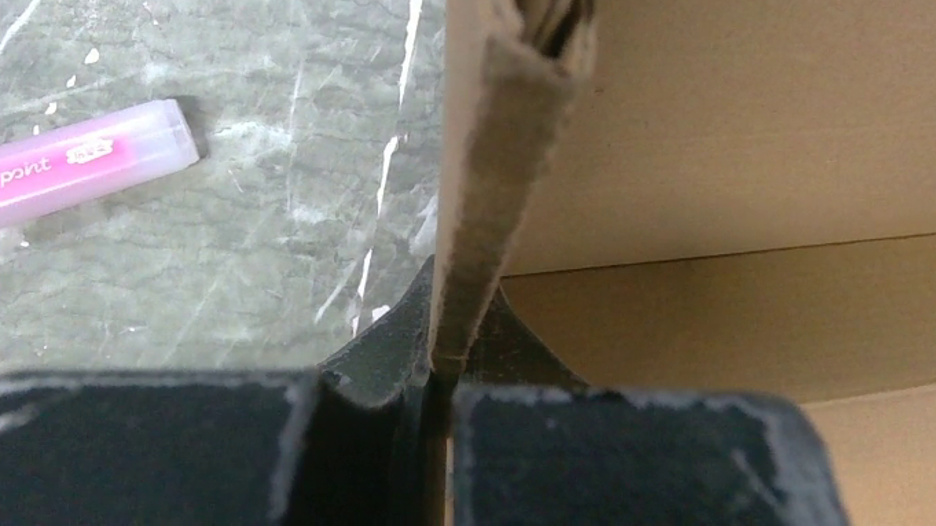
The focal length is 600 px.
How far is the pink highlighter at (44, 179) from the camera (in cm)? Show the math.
Actual span ≈ 2.3 cm
Edges: (31, 137), (55, 211)
Span in the image = sqrt((55 - 31)^2 + (211 - 137)^2) = 78 px
Distance from the camera = focal length * actual span / span in the image = 600 * 2.3 / 78 = 17.7 cm
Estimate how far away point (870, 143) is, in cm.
17.0
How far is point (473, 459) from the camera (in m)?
0.032
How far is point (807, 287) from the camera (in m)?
0.224
